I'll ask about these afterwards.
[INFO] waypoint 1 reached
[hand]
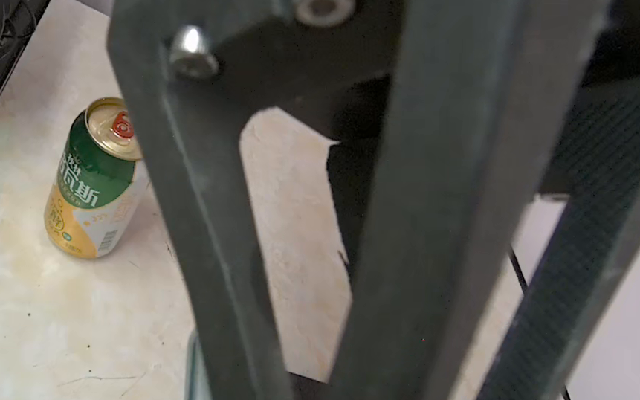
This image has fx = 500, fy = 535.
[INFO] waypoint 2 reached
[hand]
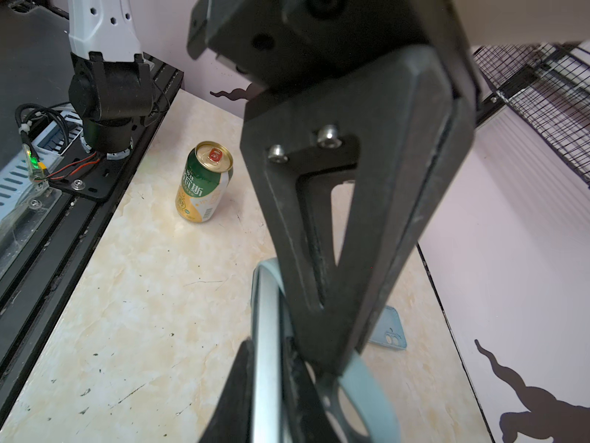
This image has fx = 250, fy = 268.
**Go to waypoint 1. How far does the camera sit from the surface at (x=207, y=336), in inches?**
2.6 inches

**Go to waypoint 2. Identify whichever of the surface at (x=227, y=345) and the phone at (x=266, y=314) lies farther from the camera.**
The surface at (x=227, y=345)

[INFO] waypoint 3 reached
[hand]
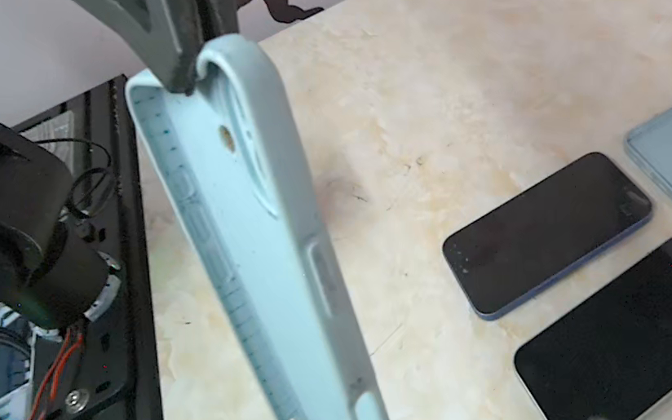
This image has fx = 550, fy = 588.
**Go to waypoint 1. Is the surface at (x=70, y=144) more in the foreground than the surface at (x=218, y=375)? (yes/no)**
No

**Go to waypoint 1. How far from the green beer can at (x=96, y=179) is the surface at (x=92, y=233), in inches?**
2.1 inches

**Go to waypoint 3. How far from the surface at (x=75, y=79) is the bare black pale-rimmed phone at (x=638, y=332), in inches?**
26.7 inches

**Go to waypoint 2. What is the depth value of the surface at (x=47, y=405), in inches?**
8.3 inches

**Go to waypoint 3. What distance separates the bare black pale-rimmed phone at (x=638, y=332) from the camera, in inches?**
12.5 inches

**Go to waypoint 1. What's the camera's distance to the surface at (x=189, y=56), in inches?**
2.4 inches

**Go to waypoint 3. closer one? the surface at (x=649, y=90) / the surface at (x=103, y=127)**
The surface at (x=649, y=90)

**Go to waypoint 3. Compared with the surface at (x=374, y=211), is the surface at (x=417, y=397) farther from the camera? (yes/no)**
No

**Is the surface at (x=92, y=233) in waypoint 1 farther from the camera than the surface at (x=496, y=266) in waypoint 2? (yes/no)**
No

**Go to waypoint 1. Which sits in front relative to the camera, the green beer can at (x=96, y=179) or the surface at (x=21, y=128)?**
The green beer can at (x=96, y=179)

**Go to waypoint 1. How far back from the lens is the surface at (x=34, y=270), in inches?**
13.4 inches

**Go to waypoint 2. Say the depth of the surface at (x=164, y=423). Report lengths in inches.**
9.9 inches

